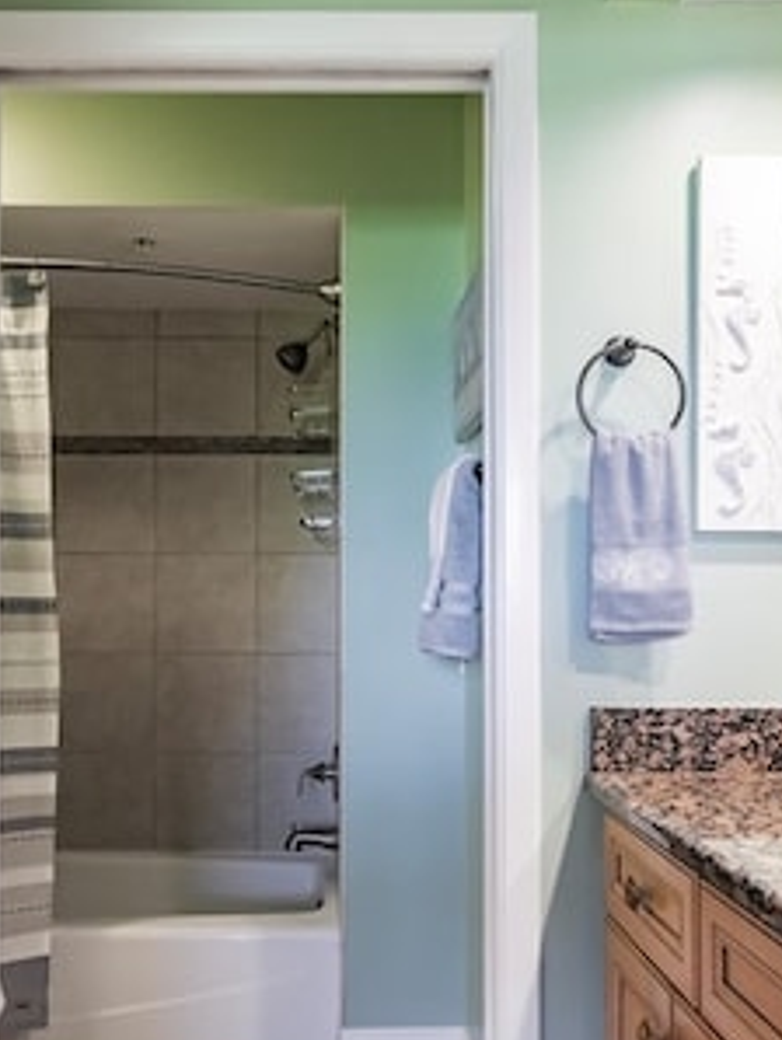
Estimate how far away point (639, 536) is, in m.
1.58
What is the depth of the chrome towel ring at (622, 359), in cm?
162.5
